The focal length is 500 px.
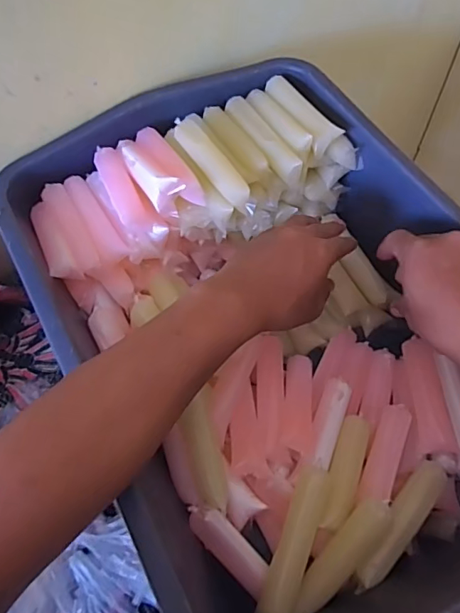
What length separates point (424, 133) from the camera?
3.181 feet

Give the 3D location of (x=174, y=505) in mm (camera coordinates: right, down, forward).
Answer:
(-45, 159, 409)

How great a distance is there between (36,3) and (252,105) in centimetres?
22.7

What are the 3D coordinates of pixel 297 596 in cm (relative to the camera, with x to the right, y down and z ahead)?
(5.0, 21.6, 38.7)

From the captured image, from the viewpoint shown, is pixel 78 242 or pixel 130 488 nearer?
pixel 130 488

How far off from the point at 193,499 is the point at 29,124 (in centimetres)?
36.9

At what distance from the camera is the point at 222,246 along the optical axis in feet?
1.75

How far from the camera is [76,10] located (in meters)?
0.42

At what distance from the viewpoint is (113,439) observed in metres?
0.29

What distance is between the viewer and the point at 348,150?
48.9 centimetres

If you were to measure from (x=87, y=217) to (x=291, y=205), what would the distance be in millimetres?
212

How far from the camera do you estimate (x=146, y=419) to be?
309 millimetres

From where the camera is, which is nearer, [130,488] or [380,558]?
[130,488]

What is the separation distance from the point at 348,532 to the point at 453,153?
766 millimetres

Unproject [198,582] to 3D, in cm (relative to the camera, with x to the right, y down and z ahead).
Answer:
(-2.4, 21.0, 39.4)

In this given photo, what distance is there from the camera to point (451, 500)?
0.44m

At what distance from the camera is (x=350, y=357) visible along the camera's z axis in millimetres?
504

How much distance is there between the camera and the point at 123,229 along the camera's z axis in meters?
0.47

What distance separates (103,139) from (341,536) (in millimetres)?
420

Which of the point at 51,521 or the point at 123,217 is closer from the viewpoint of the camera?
the point at 51,521

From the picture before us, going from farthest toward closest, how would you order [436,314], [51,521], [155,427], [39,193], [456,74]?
[456,74] → [39,193] → [436,314] → [155,427] → [51,521]

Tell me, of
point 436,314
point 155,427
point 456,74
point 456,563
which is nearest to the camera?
point 155,427

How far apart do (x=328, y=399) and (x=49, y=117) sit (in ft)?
1.23
